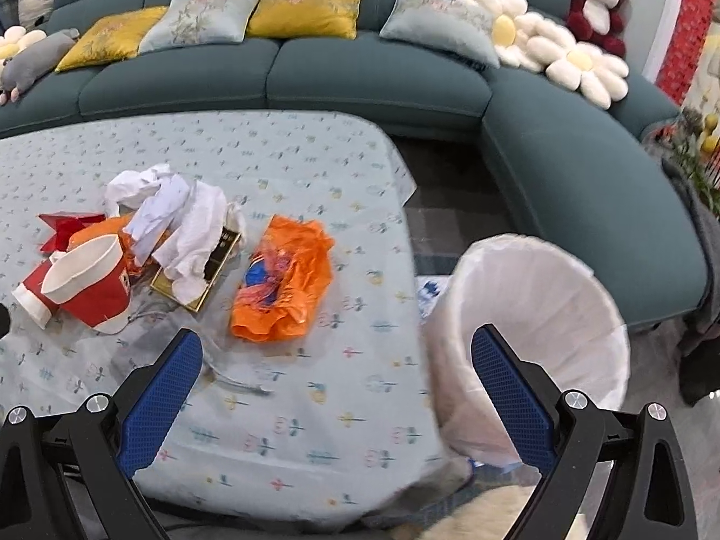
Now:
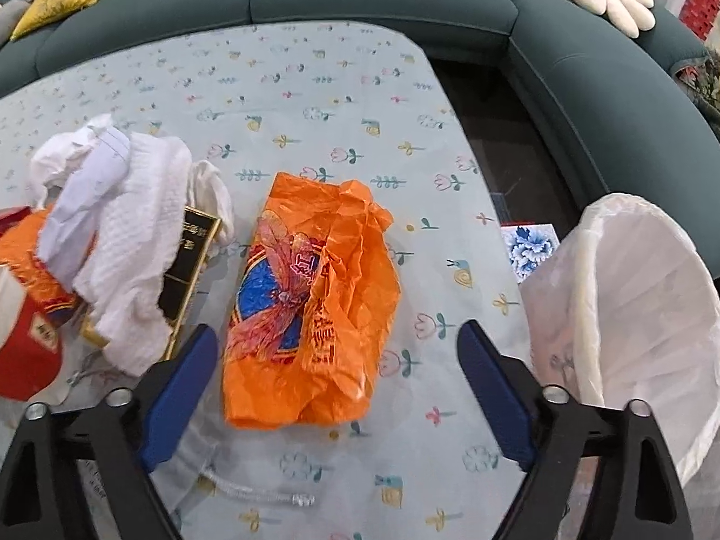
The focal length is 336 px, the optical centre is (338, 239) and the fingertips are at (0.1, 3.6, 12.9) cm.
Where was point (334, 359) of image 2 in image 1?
[291, 301]
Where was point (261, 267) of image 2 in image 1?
[259, 263]
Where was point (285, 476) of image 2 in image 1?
[256, 376]
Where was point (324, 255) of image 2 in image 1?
[294, 258]
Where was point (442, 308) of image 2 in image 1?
[360, 295]
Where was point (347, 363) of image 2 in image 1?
[297, 304]
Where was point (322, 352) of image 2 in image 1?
[285, 298]
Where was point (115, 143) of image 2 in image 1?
[178, 184]
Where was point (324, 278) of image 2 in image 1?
[293, 269]
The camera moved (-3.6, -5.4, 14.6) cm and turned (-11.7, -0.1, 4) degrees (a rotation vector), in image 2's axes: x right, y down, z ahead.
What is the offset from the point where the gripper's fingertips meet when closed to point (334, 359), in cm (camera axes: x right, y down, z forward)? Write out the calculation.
Match in image 1: (291, 301)
Lens distortion: small
Corrected for the turn = (291, 301) rotated by (11.7, 0.1, -4) degrees = (294, 235)
Disparity in y = 235 − 359 = -124 px
Pixels from centre = 235 − 239 = -4 px
Depth = (focal length × move down − pixels from centre × move ahead) / disparity = (336 × (-5.4) − (-4) × 14.6) / (-124) = (-1814.4 − (-58.4)) / (-124) = -1756 / (-124) = 14.2 cm
Right of the camera ≈ -0.2 cm
Down from the camera ≈ 5.3 cm
Offset = (right, down, depth) − fingertips = (-0.2, 5.3, 14.2) − (0.1, 3.6, 12.9) = (-0.3, 1.7, 1.3) cm
Would closing now pinch that exact spot? no
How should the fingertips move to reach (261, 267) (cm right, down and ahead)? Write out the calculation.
Match in image 1: (259, 263)
Lens distortion: small
Corrected for the turn = (259, 263) rotated by (11.7, 0.1, -4) degrees = (259, 200)
Disparity in y = 200 − 267 = -67 px
Pixels from centre = 200 − 239 = -39 px
Depth = (focal length × move down − pixels from centre × move ahead) / disparity = (336 × (-5.4) − (-39) × 14.6) / (-67) = (-1814.4 − (-569.4)) / (-67) = -1245 / (-67) = 18.6 cm
Right of the camera ≈ -4.4 cm
Down from the camera ≈ 1.5 cm
Offset = (right, down, depth) − fingertips = (-4.4, 1.5, 18.6) − (0.1, 3.6, 12.9) = (-4.5, -2.1, 5.7) cm
Would closing now pinch that exact spot? no
